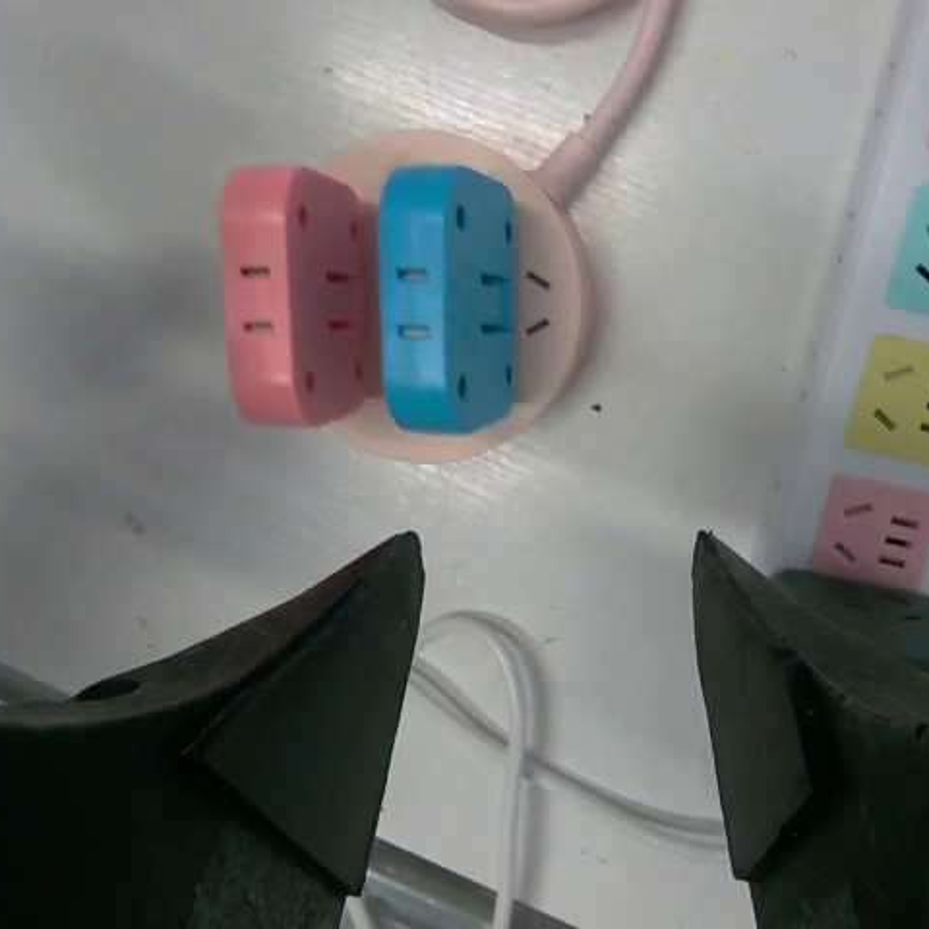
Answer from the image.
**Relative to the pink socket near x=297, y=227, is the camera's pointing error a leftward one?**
no

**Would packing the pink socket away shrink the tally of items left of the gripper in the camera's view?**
yes

